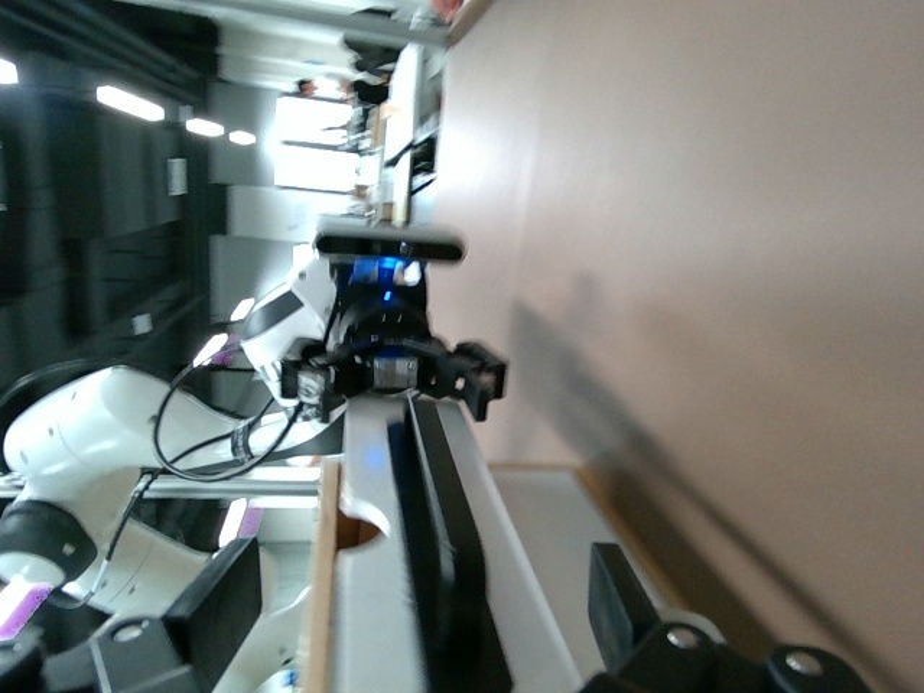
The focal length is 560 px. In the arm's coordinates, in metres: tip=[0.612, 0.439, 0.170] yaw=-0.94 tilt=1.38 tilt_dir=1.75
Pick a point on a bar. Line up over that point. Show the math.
Bar: at (441, 571)
Going straight down, the gripper lands at: (897, 539)
Gap right in the image ≈ -0.023 m
Gap up in the image ≈ -0.006 m
Image right, in the arm's axes = (cos(yaw), sin(yaw)) = (cos(-0.94), sin(-0.94)) = (0.590, -0.808)
Image up, in the arm's axes = (-sin(yaw), cos(yaw)) = (0.808, 0.590)
Move = gap right * image right + gap up * image up = -0.023 * (0.590, -0.808) + (-0.006) * (0.808, 0.590) = (-0.018, 0.015) m
Goal = tip + move = (0.612, 0.439) + (-0.018, 0.015) = (0.594, 0.454) m
Distance to move = sqrt((-0.018)^2 + 0.015^2) = 0.023 m
Already lined up (within 0.02 m)? 0.023 >= 0.02, so no
